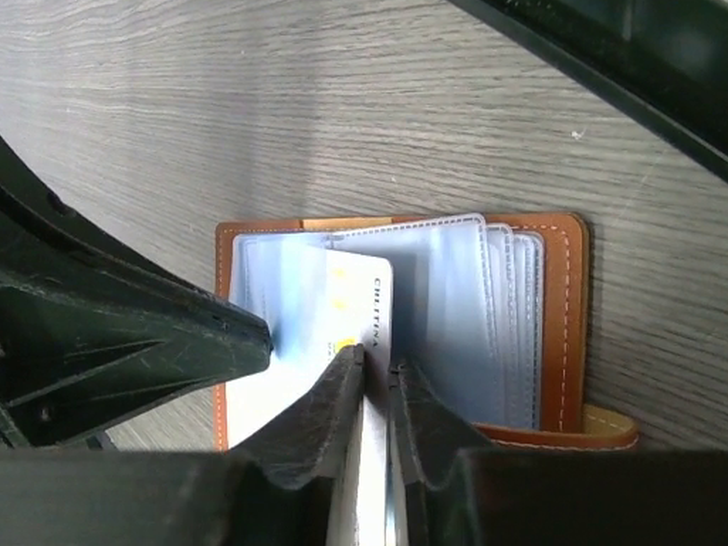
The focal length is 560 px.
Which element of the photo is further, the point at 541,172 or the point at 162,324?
the point at 162,324

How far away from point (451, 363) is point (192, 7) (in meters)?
0.198

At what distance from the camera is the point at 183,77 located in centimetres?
25.7

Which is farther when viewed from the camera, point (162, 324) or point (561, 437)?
point (162, 324)

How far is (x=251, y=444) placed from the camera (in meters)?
0.083

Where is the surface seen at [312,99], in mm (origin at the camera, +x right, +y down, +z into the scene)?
(-17, -57, 187)

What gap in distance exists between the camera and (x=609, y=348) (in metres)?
0.115

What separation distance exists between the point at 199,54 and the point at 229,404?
0.151 meters

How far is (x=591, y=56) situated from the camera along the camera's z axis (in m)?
0.079

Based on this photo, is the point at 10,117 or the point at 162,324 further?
the point at 10,117

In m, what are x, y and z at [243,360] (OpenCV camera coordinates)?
(-0.041, 0.030, 0.192)

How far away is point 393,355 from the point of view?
0.509ft

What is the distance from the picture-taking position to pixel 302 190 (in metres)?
0.194

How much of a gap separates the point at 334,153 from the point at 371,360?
7.0cm

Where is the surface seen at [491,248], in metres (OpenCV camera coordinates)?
(0.031, -0.006, 0.132)

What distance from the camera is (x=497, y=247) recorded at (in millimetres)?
131

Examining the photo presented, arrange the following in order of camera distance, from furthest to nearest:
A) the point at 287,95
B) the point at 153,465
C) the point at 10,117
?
the point at 10,117 > the point at 287,95 > the point at 153,465

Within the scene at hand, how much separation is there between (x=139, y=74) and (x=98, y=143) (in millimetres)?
78

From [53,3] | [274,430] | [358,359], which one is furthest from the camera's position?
[53,3]

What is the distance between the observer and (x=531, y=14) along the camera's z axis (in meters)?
0.087

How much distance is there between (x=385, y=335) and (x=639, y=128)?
7.7 centimetres

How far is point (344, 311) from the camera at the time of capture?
0.535ft
